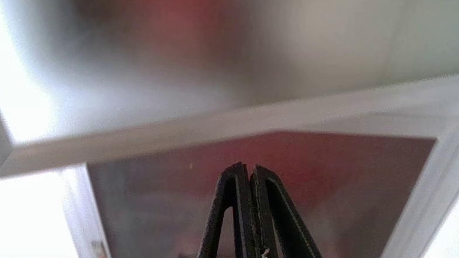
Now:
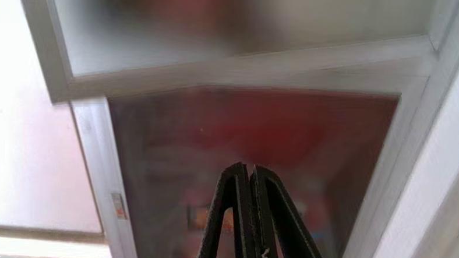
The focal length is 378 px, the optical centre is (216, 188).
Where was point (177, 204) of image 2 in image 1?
[167, 253]
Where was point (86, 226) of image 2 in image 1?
out of view
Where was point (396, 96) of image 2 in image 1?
[430, 140]
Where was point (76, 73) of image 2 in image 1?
[17, 140]
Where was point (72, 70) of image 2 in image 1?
[12, 137]
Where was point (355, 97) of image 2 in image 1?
[380, 140]
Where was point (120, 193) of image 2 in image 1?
[101, 242]
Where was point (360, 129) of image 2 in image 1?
[383, 176]
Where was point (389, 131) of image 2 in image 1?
[418, 178]
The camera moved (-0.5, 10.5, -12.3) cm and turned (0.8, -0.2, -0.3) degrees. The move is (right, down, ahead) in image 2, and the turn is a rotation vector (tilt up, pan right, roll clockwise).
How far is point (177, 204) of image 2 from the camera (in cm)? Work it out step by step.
In image 1: (167, 253)
Lens distortion: small
Corrected for the turn = (167, 253) rotated by (-0.8, 0.2, 0.3) degrees = (168, 258)
Parallax in y = 258 - 204 = 54 px
Pixels from centre = 258 - 188 = 70 px
Depth = (focal length · move down - pixels from centre · move ahead) / parallax = (378 · 10.5 - 70 · (-12.3)) / 54 = (3969 - (-861)) / 54 = 4830 / 54 = 89.4 cm
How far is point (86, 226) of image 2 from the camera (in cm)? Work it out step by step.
In image 1: out of view, so can't triangulate
Depth by eye ≈ 130.9 cm
